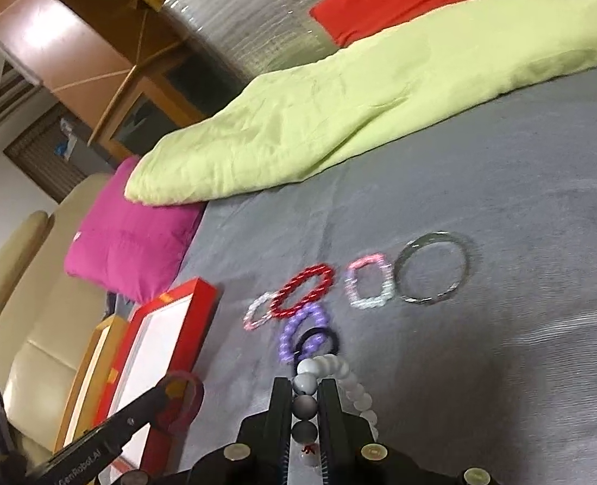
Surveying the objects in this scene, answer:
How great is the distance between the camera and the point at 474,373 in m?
0.162

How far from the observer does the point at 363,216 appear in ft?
1.119

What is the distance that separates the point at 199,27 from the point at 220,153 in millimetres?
713

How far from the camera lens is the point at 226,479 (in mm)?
58

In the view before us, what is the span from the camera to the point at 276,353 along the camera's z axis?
0.947 ft

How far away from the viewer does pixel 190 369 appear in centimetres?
35.7

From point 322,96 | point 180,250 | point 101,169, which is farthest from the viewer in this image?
point 101,169

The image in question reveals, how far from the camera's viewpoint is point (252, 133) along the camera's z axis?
0.528 m

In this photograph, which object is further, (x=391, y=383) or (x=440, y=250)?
(x=440, y=250)

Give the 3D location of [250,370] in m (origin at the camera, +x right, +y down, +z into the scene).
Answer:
(-0.046, 0.120, 0.296)

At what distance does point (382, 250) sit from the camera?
0.286 metres

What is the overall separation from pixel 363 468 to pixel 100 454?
5.80 inches

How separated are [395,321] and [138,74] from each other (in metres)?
1.023

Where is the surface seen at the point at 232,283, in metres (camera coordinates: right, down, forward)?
(-0.088, 0.054, 0.438)

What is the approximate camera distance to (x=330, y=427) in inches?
3.18

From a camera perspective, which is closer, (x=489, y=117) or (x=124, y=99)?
(x=489, y=117)

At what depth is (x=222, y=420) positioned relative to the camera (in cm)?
27.4

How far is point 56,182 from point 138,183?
14.137 ft

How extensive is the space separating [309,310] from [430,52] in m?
0.381

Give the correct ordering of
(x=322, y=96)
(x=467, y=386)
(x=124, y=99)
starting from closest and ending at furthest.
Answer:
1. (x=467, y=386)
2. (x=322, y=96)
3. (x=124, y=99)

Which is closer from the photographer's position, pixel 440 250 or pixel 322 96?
pixel 440 250

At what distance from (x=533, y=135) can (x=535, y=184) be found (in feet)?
0.247

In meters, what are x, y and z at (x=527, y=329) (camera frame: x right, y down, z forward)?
(0.133, 0.044, 0.156)
